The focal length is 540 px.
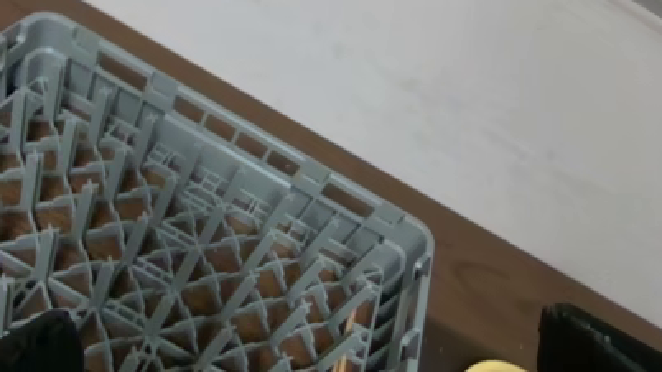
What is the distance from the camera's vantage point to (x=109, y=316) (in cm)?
46.8

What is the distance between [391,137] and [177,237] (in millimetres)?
330

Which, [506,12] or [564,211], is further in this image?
[564,211]

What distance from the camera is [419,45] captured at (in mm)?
645

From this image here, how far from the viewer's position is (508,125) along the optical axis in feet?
2.25

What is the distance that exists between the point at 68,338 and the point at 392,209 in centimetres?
52.2

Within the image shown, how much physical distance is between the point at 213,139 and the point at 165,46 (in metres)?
0.22

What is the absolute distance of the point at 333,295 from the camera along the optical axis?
0.59 m

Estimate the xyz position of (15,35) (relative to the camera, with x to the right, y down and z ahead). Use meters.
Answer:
(-0.318, -0.151, 0.511)

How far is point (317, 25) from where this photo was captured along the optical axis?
0.66 metres

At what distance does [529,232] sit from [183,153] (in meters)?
0.50

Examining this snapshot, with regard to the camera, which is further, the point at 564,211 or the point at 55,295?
the point at 564,211

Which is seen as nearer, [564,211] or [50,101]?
[50,101]

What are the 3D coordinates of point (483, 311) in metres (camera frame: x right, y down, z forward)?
(0.191, 0.158, 0.699)

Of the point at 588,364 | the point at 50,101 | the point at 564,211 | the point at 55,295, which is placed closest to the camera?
the point at 588,364

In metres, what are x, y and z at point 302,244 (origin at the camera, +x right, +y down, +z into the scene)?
(-0.034, 0.066, 0.618)

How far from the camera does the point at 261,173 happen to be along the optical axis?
0.60 m

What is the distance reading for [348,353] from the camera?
53.7 cm

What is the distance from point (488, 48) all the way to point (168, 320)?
460mm

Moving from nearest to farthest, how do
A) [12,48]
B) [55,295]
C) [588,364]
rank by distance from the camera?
[588,364] < [55,295] < [12,48]

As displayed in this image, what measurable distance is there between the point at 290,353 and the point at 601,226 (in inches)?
18.69

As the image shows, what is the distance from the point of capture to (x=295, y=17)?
2.157ft

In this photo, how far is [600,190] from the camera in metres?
0.71
